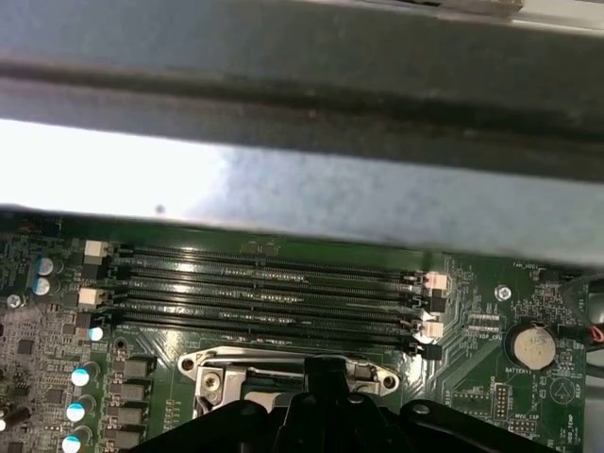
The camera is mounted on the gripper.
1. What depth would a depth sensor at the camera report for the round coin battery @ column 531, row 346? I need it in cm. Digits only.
17.3
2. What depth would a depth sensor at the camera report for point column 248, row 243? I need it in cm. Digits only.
17.6
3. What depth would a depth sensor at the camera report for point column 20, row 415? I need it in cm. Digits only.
16.3
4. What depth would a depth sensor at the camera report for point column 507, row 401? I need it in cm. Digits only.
17.6
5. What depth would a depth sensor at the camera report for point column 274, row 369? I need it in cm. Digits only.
16.9
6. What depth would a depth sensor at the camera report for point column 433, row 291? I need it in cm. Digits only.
16.4
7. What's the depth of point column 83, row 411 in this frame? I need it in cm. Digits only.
16.1
